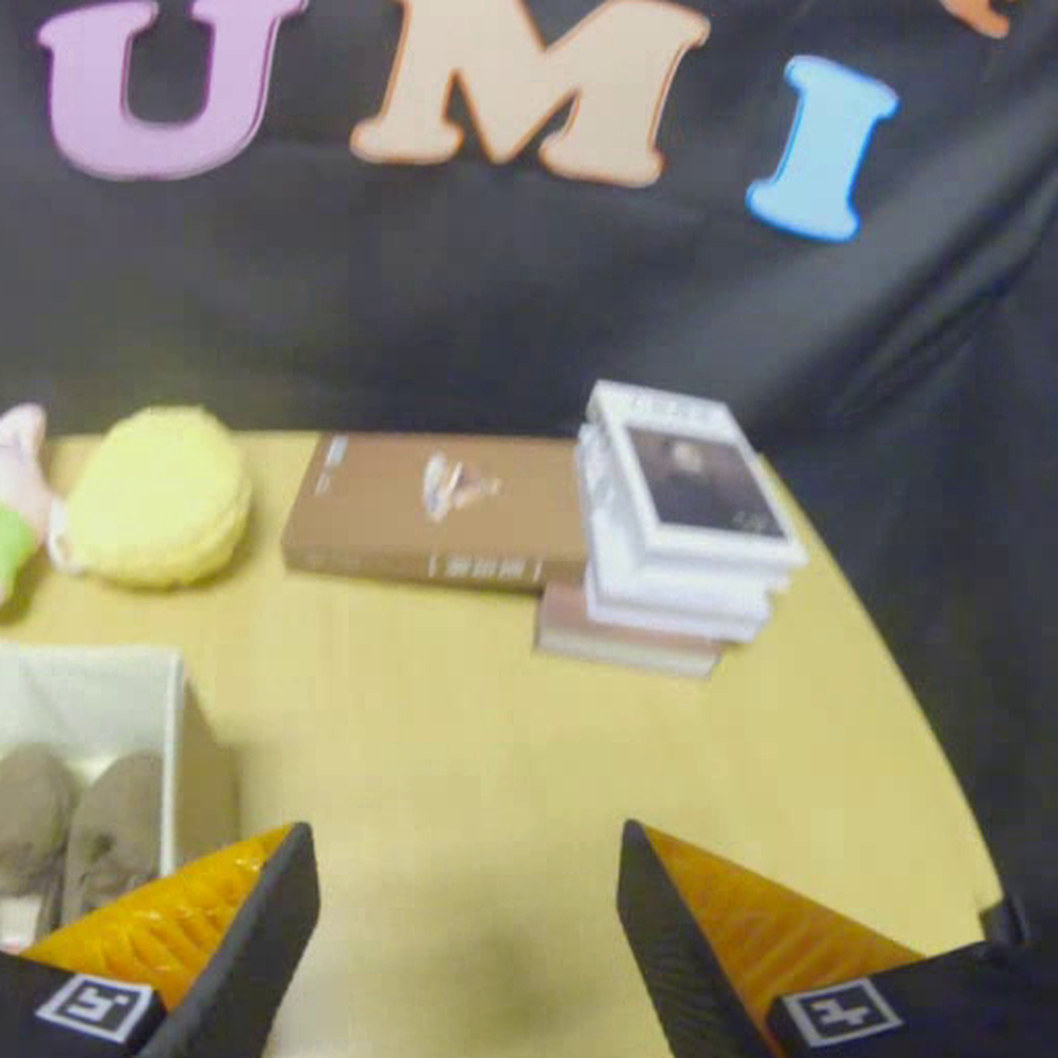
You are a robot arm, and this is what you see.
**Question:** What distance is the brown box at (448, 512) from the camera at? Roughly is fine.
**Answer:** 587 mm.

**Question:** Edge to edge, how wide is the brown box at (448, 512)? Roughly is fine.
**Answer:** 258 mm.

